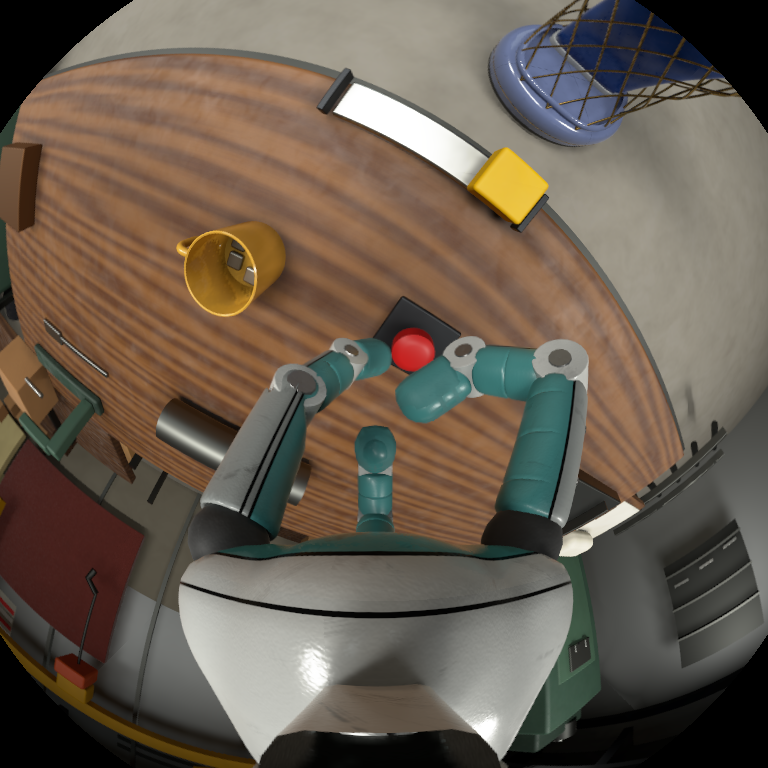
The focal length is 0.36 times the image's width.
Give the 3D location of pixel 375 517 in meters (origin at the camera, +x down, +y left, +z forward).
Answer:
(0.064, 0.004, 0.123)

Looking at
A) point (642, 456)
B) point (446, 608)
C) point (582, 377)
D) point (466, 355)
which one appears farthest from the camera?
point (642, 456)

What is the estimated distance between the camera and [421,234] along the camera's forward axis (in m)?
0.292

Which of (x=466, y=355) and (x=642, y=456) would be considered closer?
(x=466, y=355)

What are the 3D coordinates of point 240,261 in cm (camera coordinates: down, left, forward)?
(-16.0, 18.8, 30.3)

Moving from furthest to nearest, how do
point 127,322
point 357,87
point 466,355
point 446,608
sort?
1. point 127,322
2. point 357,87
3. point 466,355
4. point 446,608

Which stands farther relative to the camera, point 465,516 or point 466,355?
point 465,516

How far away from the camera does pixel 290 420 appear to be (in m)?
0.070

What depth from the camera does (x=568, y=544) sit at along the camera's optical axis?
1196mm

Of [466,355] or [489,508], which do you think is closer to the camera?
[466,355]

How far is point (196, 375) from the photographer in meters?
0.451

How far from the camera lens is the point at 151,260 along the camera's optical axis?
1.001 feet

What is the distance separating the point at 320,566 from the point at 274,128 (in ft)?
1.274

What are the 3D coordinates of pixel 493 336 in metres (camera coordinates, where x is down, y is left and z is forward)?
(-0.068, -0.157, 0.371)

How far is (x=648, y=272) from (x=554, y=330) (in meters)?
1.446

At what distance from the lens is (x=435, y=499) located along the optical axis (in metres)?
0.665

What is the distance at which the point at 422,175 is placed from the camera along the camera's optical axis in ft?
0.810

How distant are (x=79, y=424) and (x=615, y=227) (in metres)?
2.258

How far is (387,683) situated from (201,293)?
36.1cm

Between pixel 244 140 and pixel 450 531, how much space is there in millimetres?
1062

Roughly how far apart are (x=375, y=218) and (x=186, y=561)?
3.790 m

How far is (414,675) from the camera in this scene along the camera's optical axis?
17 millimetres

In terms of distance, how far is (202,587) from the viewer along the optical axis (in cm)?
2.9
